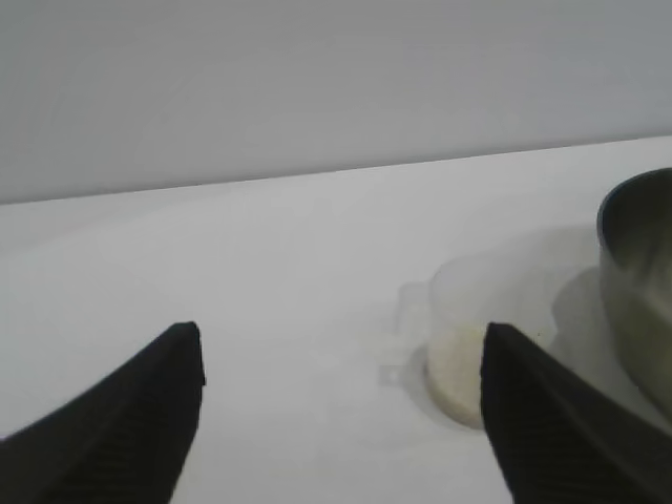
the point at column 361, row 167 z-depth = 563 mm
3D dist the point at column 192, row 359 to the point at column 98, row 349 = 273 mm
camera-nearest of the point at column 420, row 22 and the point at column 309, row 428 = the point at column 309, row 428
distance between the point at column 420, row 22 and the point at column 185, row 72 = 208 mm
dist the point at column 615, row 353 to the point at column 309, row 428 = 201 mm
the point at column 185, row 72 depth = 461 mm
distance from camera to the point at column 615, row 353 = 348 mm
